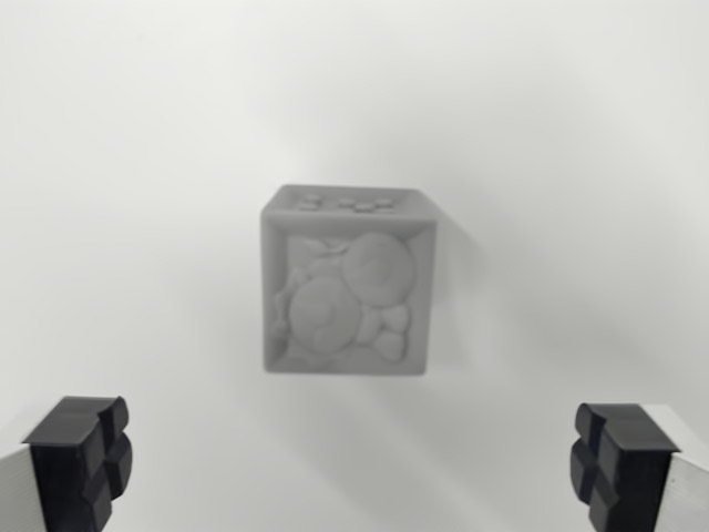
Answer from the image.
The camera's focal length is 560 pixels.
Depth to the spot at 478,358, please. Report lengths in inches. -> Relative to the camera, the spot at 478,358 sits at a depth of 9 in.
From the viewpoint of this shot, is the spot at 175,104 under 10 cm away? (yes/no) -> no
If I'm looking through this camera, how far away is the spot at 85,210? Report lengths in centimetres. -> In camera coordinates, the spot at 85,210 has a depth of 22 cm.
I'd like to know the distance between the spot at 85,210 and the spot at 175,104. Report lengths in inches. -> In the real scene, the spot at 85,210 and the spot at 175,104 are separated by 2 in, point to point.
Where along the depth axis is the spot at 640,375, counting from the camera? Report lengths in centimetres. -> The z-distance from the camera to the spot at 640,375 is 24 cm.
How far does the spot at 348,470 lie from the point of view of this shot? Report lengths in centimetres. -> Seen from the camera, the spot at 348,470 lies at a depth of 25 cm.
